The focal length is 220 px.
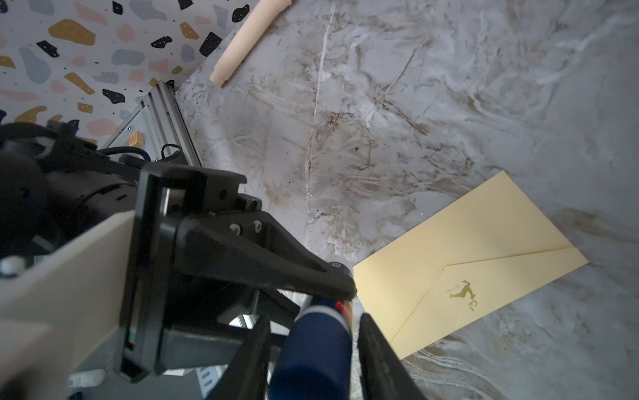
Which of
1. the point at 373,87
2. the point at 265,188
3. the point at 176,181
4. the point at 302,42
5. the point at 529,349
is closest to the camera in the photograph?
the point at 176,181

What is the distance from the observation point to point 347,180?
327 mm

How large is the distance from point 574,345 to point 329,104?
38.1 centimetres

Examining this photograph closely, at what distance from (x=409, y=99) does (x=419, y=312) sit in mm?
261

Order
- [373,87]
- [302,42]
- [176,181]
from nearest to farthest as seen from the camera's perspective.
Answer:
1. [176,181]
2. [373,87]
3. [302,42]

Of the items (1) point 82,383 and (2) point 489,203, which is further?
(1) point 82,383

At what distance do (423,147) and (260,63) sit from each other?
1.109ft

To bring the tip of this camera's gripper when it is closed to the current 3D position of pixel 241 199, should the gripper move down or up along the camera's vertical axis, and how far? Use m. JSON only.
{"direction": "up", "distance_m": 0.050}

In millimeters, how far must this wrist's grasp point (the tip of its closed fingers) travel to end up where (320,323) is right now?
14

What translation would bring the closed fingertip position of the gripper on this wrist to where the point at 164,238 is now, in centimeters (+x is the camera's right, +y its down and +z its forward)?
(-6.4, -3.4, 0.3)

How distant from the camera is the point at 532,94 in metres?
0.263

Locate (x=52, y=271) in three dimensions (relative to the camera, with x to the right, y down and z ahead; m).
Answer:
(-0.077, 0.020, 0.066)

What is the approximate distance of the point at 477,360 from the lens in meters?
0.237

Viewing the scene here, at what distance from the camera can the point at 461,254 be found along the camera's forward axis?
0.258m

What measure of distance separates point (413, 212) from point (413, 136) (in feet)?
0.318

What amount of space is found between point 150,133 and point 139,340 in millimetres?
561

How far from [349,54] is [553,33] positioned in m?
0.250

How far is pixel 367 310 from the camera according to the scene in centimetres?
28.4

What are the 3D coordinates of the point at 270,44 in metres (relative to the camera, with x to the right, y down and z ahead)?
(-0.086, -0.279, 0.436)

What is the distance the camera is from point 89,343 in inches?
3.41

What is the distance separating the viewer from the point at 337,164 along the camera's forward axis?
13.29 inches

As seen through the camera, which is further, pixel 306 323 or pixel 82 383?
pixel 82 383

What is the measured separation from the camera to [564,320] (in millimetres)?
219

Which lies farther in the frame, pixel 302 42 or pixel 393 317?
pixel 302 42

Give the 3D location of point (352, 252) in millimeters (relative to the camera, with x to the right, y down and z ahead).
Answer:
(52, 70, 305)

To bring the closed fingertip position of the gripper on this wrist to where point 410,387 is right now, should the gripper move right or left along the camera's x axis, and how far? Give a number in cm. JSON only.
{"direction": "right", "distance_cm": 2.7}

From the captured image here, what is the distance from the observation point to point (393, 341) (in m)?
0.267
